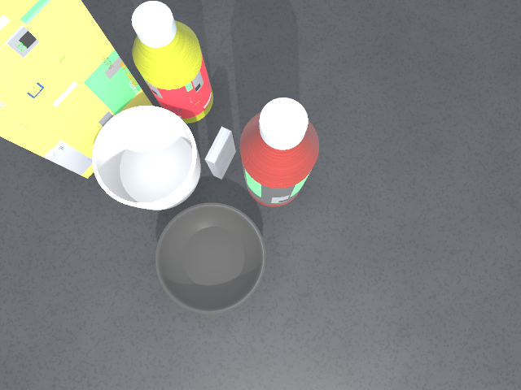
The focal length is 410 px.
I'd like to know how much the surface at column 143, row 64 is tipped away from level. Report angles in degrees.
62
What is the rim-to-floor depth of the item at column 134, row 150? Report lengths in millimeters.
53
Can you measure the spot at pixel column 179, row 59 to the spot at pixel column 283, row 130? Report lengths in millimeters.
128
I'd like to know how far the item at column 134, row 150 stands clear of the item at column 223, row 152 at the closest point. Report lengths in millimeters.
10
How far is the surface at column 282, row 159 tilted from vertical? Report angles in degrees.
25
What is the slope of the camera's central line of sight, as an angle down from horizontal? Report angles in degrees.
81
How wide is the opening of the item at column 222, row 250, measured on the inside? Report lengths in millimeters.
100
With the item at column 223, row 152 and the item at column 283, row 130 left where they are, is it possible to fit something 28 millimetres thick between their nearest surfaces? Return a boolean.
False
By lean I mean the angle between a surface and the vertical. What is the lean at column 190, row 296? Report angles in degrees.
42
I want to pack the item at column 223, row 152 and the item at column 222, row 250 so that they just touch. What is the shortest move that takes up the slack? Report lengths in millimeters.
29
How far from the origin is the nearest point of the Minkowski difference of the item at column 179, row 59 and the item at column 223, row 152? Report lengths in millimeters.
43
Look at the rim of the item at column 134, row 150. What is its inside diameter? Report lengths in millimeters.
88
